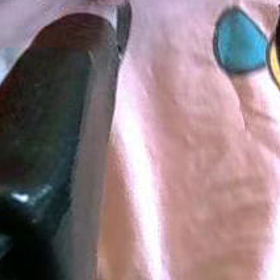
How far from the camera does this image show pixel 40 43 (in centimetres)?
7.8

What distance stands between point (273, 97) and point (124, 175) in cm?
10.4

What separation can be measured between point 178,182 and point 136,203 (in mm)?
27

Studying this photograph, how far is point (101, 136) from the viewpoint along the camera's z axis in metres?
0.077

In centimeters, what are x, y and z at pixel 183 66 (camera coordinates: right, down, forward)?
(2.7, -4.7, 32.8)

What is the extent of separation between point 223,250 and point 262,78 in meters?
0.109

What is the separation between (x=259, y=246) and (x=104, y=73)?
23.3 cm

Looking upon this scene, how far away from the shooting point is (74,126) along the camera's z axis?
0.065 meters

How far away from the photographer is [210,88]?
0.321 m

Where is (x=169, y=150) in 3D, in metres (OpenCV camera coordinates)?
(0.017, 0.006, 0.314)

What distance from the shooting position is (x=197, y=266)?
11.64 inches

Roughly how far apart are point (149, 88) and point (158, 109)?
0.015 metres

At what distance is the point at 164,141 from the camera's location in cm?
31.5

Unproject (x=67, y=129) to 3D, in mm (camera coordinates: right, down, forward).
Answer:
(-9, -1, 64)

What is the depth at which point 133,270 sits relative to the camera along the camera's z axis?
298 millimetres

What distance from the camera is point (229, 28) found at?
1.109ft

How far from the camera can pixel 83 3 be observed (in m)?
0.451
